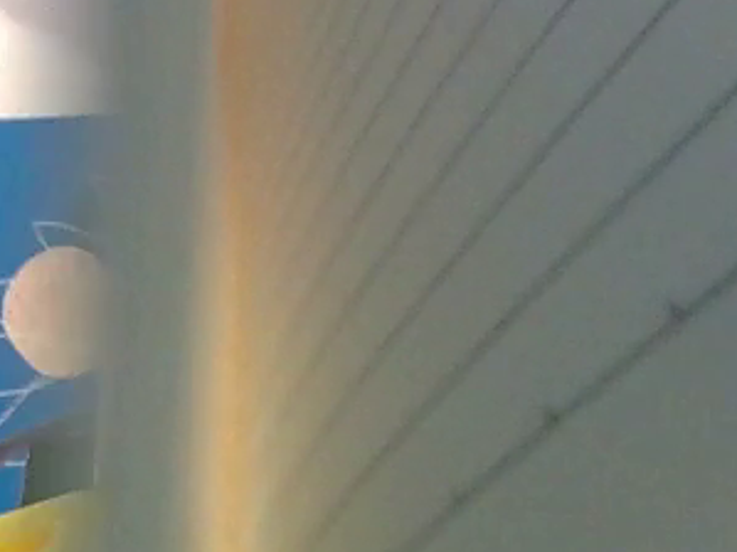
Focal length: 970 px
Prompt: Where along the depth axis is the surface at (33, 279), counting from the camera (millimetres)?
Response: Around 749 mm.

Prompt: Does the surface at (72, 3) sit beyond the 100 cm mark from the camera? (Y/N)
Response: N

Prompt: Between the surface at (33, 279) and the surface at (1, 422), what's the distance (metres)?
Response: Around 0.117 m.

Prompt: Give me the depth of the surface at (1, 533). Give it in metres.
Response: I'd estimate 0.080 m.

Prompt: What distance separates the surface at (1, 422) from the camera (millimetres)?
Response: I'd estimate 760 mm.

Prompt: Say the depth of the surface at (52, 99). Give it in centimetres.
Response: I'd estimate 73.8 cm.

